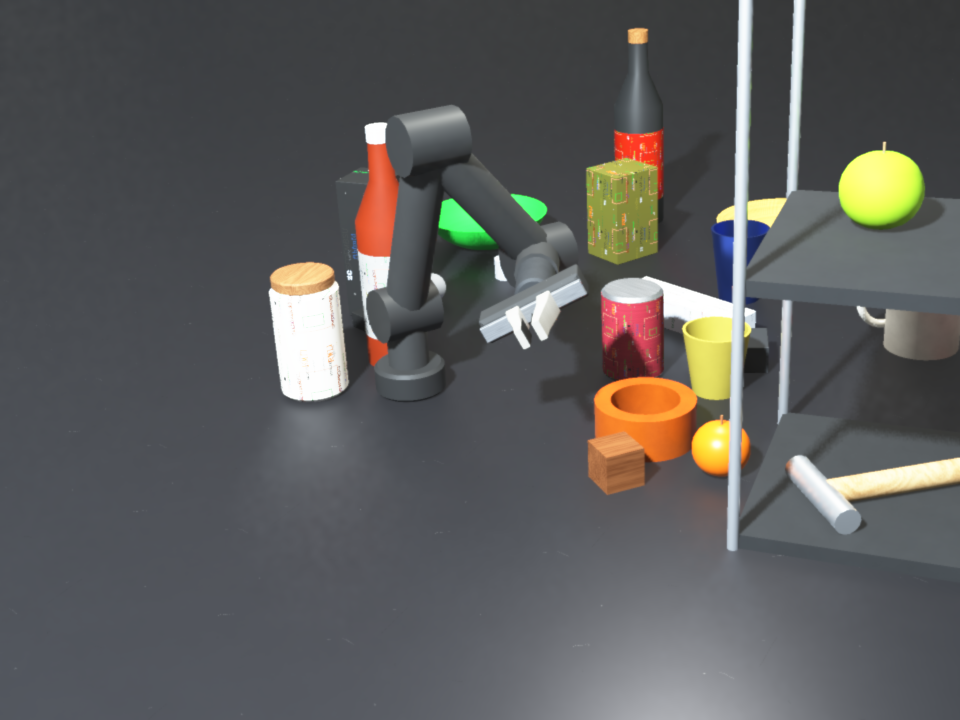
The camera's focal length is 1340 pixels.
Q: What is the distance between the jar seen at column 308, row 332 and the cup seen at column 711, row 355, measured point to point? Tell me briefly.
A: approx 47 cm
Q: Which is nearer to us in this shot, the bottle seen at column 640, row 114 or the cup seen at column 711, row 355? Tell me briefly.
A: The cup, by the look of it.
Q: The jar seen at column 308, row 332 — depth? Tell me briefly.
A: Estimated at 157 cm.
Q: Camera-to-pixel column 303, row 312 range? Tell me briefly.
A: 156 cm or so.
Q: Give the depth of pixel column 798, row 105 relative to the camera. Tell me briefly.
A: I'd say 134 cm.
Q: How far from the camera would you say pixel column 555, row 34 is? Tell me briefly.
A: I'd estimate 361 cm.
